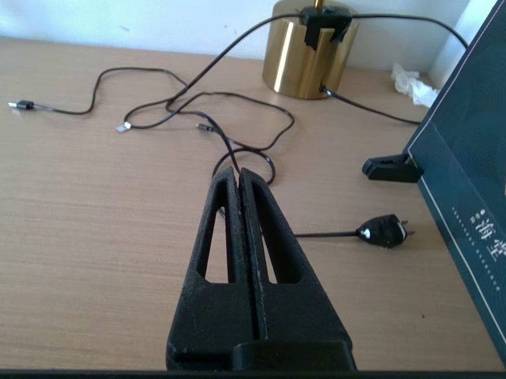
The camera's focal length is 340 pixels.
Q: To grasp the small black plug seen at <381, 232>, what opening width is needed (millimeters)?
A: 32 mm.
